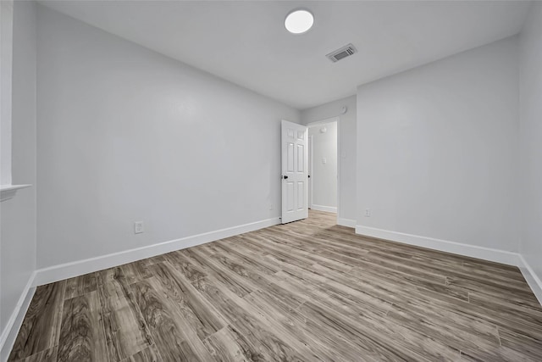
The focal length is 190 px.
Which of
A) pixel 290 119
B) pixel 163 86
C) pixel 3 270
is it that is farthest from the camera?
pixel 290 119

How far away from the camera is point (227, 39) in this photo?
6.98 feet

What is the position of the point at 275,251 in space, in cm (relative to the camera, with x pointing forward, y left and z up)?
(246, -6, -92)

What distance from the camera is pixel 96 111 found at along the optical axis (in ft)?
6.39

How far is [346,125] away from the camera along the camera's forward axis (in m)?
3.71

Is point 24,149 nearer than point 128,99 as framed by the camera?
Yes

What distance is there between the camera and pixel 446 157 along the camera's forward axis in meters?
2.46

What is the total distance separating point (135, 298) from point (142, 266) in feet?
2.03

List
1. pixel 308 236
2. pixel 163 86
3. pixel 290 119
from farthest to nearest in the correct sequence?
pixel 290 119 → pixel 308 236 → pixel 163 86

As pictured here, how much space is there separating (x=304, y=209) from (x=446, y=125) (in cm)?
281

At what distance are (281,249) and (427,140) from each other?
2.50 meters

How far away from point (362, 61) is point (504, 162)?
2014 millimetres

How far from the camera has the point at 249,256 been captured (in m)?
2.30

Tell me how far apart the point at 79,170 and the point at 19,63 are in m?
0.91

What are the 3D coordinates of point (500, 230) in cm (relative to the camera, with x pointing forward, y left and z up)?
(214, -260, -56)

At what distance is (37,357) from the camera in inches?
39.5

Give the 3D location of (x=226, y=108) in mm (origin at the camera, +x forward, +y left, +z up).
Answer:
(3041, 718, 1162)

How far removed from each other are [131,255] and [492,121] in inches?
174

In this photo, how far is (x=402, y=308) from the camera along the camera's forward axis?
4.58 feet

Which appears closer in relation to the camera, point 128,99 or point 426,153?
point 128,99

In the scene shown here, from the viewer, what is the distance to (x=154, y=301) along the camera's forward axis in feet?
4.83

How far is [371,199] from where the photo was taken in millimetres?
3123
